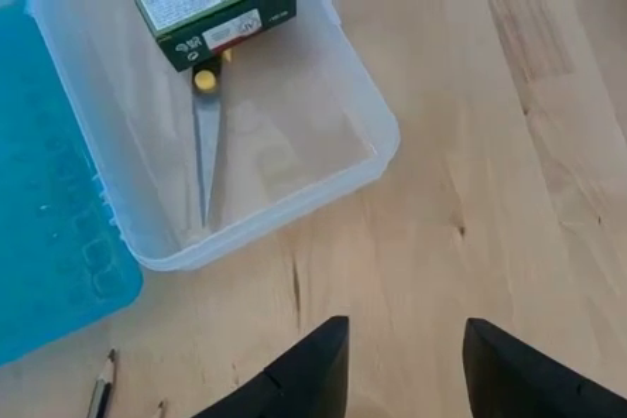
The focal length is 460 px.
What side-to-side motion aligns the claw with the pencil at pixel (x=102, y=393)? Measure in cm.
Something like 13.8 centimetres to the left.
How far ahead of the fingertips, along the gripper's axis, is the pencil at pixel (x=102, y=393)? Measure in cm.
8.8 centimetres or so.
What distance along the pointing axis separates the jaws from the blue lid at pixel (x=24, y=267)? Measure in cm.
11.5 centimetres more.
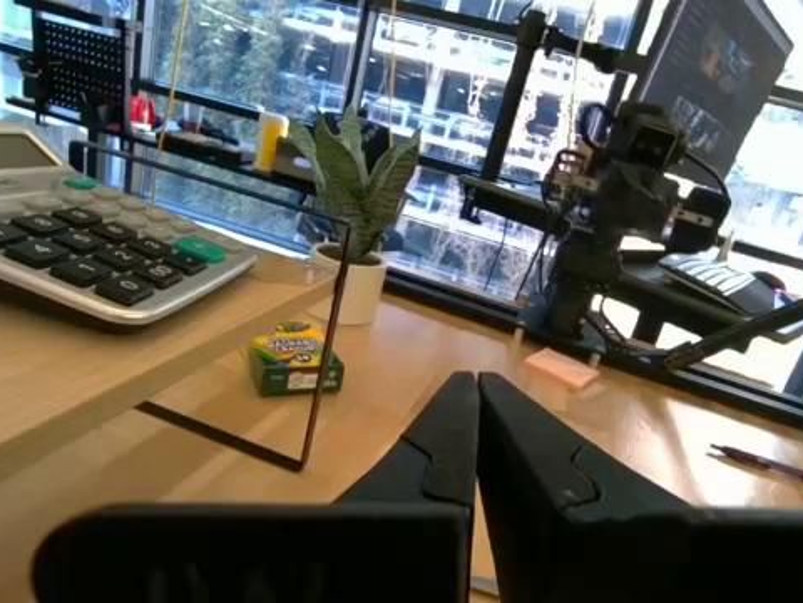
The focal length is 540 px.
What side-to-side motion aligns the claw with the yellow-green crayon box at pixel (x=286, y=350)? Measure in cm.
Something like 13.7 centimetres to the left.
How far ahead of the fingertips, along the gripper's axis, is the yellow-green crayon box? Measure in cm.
34.4 centimetres or so.
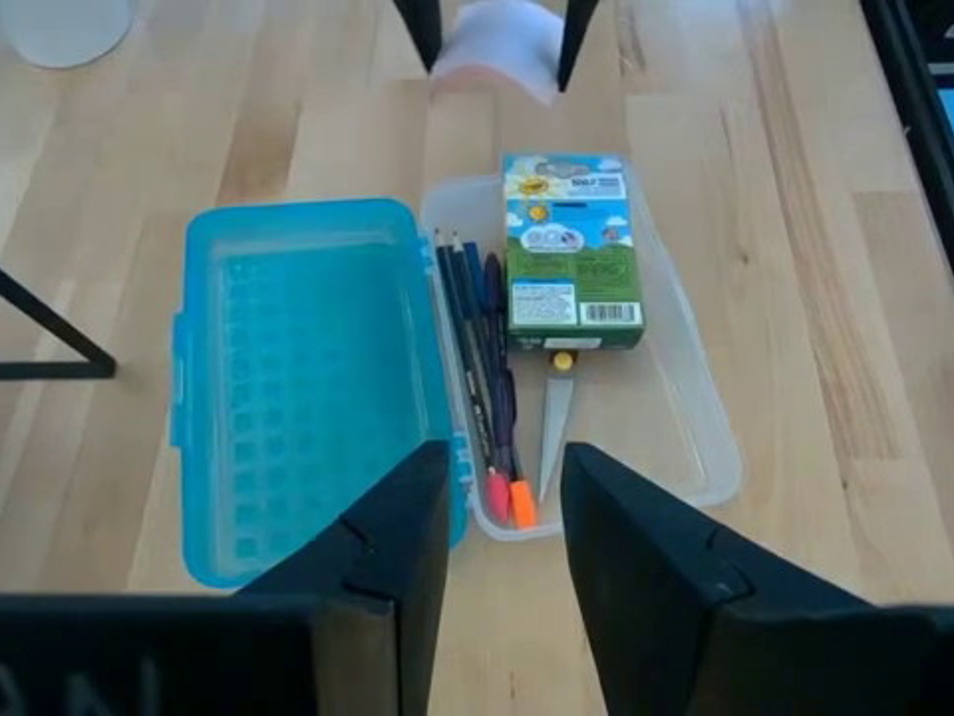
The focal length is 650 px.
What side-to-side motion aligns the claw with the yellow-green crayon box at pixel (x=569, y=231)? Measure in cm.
Something like 5.7 centimetres to the right.
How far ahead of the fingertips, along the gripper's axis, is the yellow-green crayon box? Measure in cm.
27.1 centimetres or so.
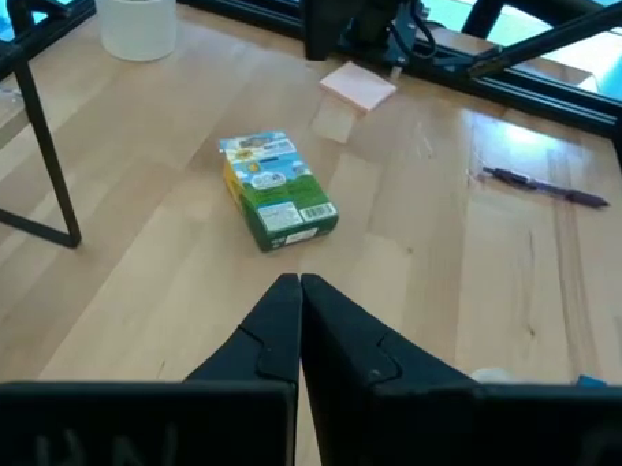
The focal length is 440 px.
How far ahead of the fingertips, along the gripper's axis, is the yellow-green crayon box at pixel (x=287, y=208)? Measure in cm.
27.4 centimetres or so.
